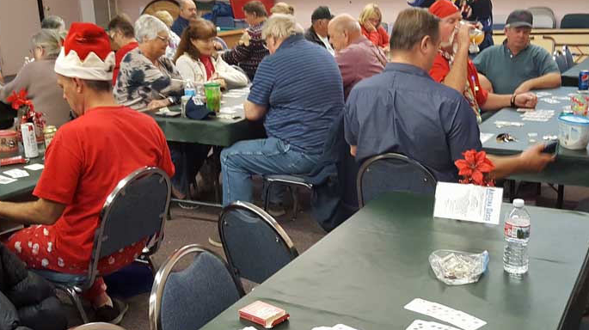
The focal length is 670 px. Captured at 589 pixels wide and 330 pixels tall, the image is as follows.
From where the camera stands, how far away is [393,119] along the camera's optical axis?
3029 mm

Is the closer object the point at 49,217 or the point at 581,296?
the point at 581,296

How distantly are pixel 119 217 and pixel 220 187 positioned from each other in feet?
9.01

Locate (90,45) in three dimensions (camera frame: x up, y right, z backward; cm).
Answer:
(51, -87, -289)

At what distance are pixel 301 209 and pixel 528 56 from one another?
203cm

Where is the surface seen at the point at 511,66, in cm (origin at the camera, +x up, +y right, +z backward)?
(73, 161, -491)

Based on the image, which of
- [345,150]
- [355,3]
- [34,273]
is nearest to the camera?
[34,273]

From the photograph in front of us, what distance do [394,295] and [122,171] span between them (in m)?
1.49

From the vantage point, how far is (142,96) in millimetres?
4817

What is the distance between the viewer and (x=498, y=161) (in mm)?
3035

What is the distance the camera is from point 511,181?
4494 mm

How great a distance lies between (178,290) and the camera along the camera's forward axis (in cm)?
191

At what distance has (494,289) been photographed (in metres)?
1.89

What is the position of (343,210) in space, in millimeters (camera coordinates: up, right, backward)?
(-278, 297, -4013)

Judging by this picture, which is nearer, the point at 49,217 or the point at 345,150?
the point at 49,217

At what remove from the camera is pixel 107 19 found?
1403cm

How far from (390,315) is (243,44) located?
192 inches

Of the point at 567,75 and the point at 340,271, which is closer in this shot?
the point at 340,271

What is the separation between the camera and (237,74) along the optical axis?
230 inches

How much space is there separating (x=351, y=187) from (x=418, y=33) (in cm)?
115

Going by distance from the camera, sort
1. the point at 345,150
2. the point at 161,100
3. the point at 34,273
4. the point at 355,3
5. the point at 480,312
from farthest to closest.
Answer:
the point at 355,3, the point at 161,100, the point at 345,150, the point at 34,273, the point at 480,312

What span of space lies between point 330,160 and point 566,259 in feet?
6.50

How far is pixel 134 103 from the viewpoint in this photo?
15.8 ft
